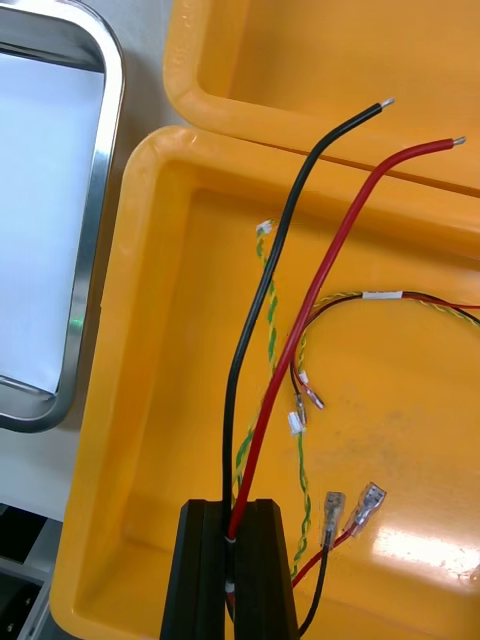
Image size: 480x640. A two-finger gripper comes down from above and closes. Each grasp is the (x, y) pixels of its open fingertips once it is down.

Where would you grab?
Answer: [[301, 125], [350, 175]]

